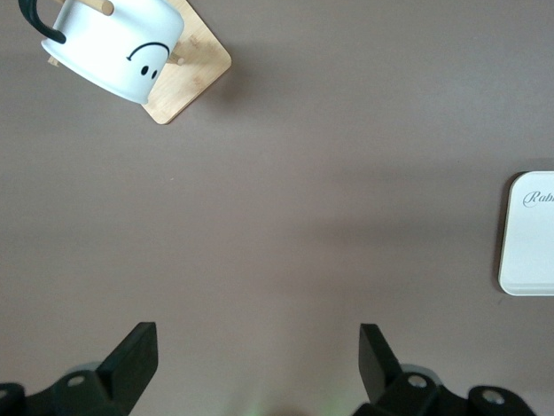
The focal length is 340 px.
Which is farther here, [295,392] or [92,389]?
[295,392]

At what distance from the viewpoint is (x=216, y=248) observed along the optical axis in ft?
2.002

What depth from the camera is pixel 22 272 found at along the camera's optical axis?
24.96 inches

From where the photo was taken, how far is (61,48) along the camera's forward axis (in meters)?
0.260

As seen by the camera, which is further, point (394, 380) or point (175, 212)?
point (175, 212)

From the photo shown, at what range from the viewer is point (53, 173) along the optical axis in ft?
1.948

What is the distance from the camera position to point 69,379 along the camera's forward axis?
0.343ft

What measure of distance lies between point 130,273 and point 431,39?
63.9cm

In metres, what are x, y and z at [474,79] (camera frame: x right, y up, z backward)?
(0.311, 0.202, -0.535)

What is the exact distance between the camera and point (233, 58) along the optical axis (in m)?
0.543

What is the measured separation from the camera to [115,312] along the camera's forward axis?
64.4cm

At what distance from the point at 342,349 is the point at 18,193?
0.649 metres

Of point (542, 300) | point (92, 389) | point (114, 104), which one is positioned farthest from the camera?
point (542, 300)

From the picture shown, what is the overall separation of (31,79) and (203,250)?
0.396 metres

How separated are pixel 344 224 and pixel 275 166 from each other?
15.5 cm

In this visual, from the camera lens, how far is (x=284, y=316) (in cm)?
63.2

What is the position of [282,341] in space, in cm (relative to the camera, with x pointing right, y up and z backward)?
(1.0, -25.1, -64.3)

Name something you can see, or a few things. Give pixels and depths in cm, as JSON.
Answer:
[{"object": "cup", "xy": [113, 40], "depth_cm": 26.1}, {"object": "tray", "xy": [534, 235], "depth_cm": 57.7}]
